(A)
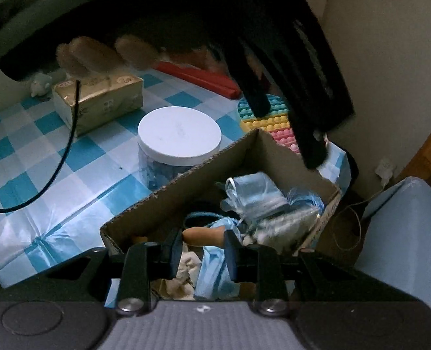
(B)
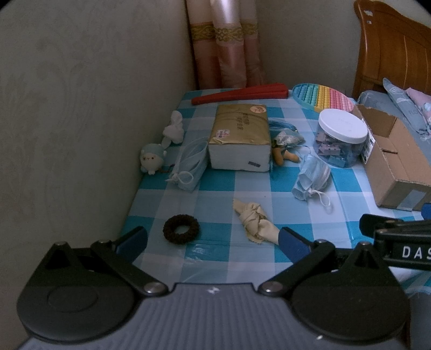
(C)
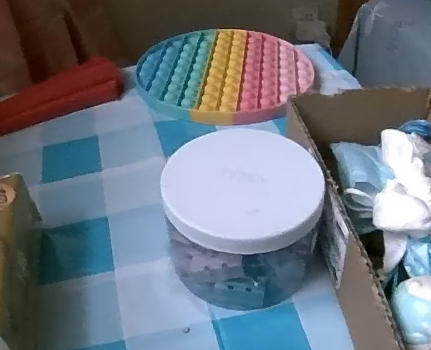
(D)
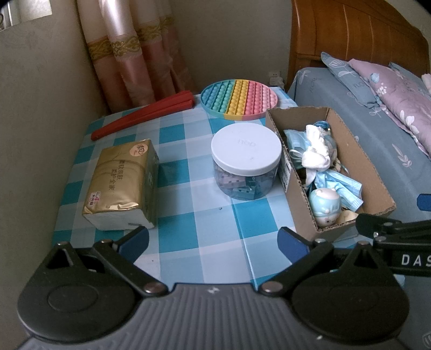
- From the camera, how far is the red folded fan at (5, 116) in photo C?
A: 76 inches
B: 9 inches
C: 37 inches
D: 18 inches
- D
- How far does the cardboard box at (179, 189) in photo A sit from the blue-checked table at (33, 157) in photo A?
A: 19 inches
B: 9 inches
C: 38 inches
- B
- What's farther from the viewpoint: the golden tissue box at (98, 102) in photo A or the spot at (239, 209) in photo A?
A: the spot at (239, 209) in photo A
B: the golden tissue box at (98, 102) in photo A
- B
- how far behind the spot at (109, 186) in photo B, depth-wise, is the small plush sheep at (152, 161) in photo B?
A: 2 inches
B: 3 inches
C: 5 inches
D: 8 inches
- B
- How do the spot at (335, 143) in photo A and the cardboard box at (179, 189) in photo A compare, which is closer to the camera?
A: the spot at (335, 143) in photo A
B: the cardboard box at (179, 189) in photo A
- B
